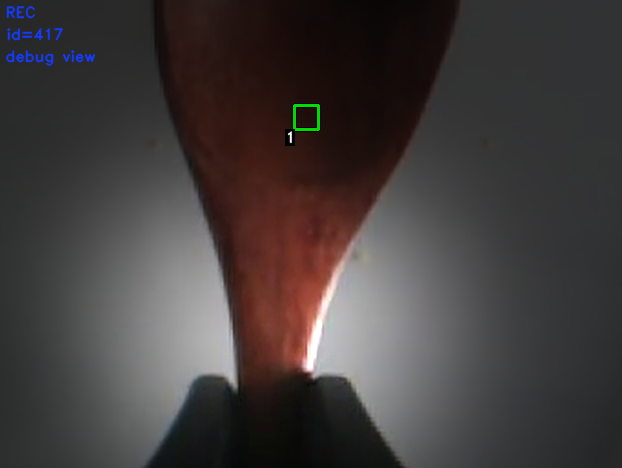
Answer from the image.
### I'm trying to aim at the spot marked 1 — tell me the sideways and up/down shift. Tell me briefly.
Move 4 mm to the right and 45 mm up.

